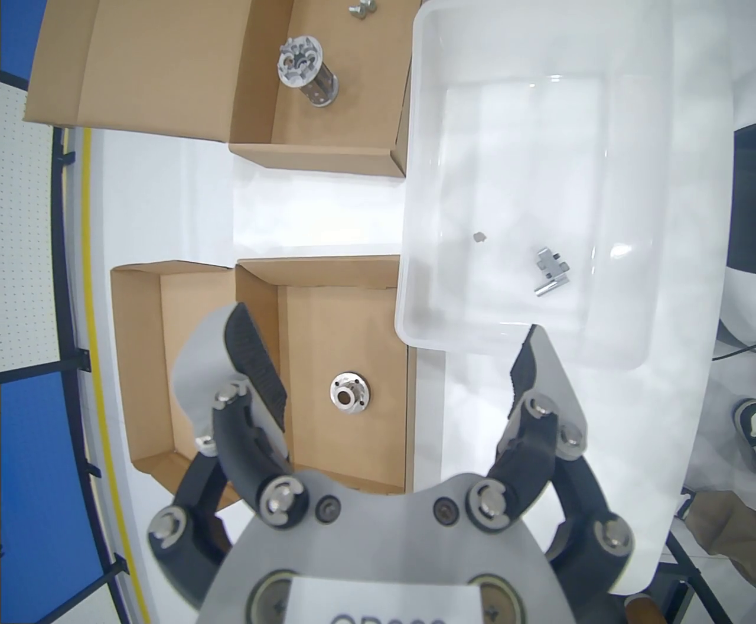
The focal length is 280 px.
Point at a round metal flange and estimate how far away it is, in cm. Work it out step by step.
Position in the image: (349, 392)
Edge pixels: (329, 389), (370, 395)
Span in the image = √((370 - 329)² + (395 - 389)²) = 41 px
Physical span ≈ 5.4 cm
Depth = focal length × physical span / span in the image = 280 × 5.4 / 41 = 36.9 cm
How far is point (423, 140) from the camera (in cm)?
27.4
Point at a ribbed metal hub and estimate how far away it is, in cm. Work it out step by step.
Position in the image: (305, 75)
Edge pixels: (284, 84), (324, 64)
Span in the image = √((324 - 284)² + (84 - 64)²) = 45 px
Physical span ≈ 4.9 cm
Depth = focal length × physical span / span in the image = 280 × 4.9 / 45 = 30.5 cm
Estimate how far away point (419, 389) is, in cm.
34.2
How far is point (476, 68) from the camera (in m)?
0.29
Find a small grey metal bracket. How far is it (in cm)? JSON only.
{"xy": [552, 273], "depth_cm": 28.7}
